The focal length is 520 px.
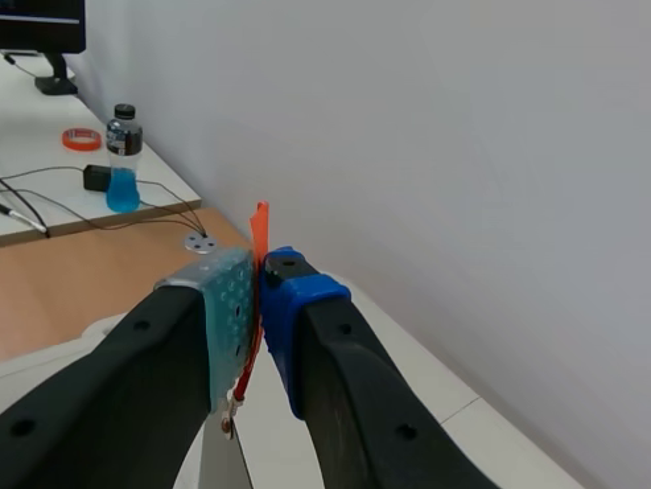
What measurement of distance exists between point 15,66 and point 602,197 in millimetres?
1666

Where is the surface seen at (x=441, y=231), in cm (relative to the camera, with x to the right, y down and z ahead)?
(16.8, -1.8, 75.5)

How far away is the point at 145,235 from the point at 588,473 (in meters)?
0.86

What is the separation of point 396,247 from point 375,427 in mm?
765

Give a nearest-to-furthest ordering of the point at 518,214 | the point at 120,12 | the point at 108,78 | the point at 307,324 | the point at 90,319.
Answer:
the point at 307,324
the point at 518,214
the point at 90,319
the point at 120,12
the point at 108,78

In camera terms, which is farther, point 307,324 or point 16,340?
point 16,340

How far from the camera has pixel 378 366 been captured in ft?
0.26

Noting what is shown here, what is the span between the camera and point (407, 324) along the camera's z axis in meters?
0.85

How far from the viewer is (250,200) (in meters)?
1.08

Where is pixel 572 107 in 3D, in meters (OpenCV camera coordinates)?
(0.276, -0.153, 0.587)

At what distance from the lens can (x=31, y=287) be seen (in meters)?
0.85

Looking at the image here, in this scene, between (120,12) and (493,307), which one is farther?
(120,12)

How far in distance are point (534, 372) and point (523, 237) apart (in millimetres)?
187

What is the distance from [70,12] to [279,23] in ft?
2.25

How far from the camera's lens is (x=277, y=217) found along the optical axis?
1.03 m

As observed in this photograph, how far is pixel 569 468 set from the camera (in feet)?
2.29

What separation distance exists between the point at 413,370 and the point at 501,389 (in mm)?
209

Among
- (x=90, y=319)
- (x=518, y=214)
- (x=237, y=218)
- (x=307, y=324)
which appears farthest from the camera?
(x=237, y=218)

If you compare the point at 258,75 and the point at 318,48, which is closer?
the point at 318,48

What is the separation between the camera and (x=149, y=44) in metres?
1.23

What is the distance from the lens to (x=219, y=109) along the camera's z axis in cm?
108.1

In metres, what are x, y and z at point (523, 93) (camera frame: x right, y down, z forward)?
(0.235, -0.180, 0.623)

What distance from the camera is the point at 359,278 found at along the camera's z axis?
2.950ft
